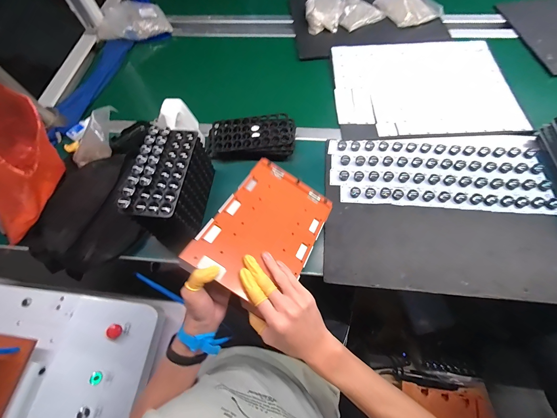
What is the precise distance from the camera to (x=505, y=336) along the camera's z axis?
31.98 inches

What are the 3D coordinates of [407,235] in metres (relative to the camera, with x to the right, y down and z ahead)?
(0.274, 0.056, 0.538)

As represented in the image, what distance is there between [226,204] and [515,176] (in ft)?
2.123

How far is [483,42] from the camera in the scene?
0.775 meters

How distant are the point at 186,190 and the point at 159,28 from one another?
2.427 ft

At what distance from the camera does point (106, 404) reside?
1.713 ft

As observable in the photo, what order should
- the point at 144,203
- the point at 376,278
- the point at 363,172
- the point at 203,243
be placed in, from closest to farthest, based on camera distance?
1. the point at 203,243
2. the point at 144,203
3. the point at 376,278
4. the point at 363,172

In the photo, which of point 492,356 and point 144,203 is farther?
point 492,356

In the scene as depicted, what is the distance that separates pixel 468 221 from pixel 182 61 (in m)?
0.982

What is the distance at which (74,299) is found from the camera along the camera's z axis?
1.784 feet

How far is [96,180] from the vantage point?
593 millimetres

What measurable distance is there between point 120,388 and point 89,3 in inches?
49.11

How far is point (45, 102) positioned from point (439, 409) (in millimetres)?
1521

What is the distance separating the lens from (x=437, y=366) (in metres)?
0.870

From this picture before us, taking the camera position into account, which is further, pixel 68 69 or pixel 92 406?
pixel 68 69

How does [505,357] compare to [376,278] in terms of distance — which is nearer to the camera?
[376,278]

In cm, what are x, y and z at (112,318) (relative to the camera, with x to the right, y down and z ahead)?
(-37.0, 24.5, 56.5)

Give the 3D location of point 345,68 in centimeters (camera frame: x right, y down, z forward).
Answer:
(20.2, -42.3, 76.1)

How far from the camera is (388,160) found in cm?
60.3

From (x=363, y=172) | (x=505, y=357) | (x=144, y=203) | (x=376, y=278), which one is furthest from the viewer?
(x=505, y=357)

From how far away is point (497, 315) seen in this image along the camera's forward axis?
2.767ft

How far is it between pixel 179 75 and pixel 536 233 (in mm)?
1076

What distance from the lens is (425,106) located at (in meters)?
0.694
